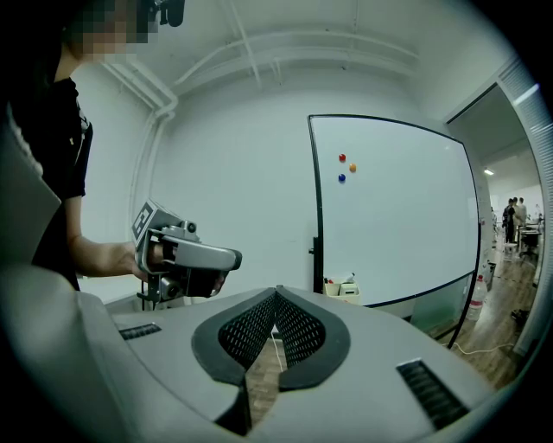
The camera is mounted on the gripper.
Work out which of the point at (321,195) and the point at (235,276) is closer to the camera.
point at (321,195)
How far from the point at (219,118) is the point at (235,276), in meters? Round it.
1.9
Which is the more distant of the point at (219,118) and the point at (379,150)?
point at (219,118)
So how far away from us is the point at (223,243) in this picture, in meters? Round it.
1.2
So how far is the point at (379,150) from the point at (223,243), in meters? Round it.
1.4
